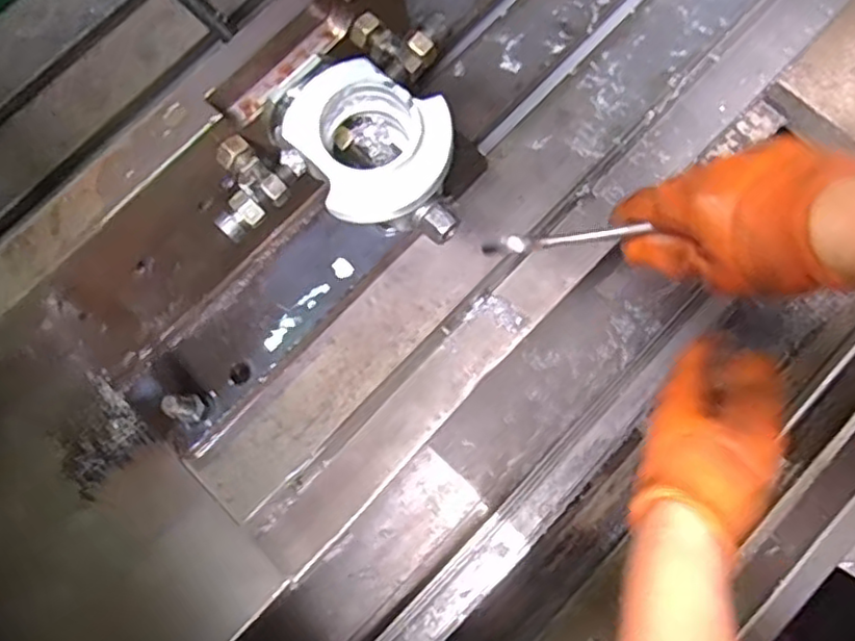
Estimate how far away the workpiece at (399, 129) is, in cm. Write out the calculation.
Endpoints: (324, 69), (423, 203)
Physical size ≈ 11.1 cm
Apparent size = √((423 - 324)² + (203 - 69)²) = 167 px
Focal length ≈ 690 px
Depth = focal length · physical size / apparent size = 690 · 11.1 / 167 = 45.9 cm
